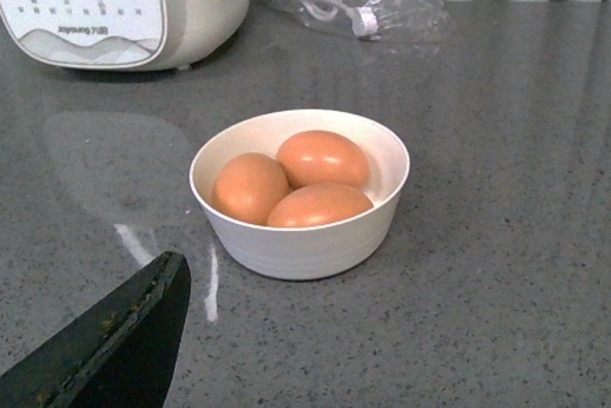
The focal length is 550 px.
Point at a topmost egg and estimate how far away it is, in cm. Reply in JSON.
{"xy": [315, 156], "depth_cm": 31.8}
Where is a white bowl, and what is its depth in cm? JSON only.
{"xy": [308, 253], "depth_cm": 26.2}
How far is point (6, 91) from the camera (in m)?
0.490
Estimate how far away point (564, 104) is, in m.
0.456
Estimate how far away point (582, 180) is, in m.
0.360
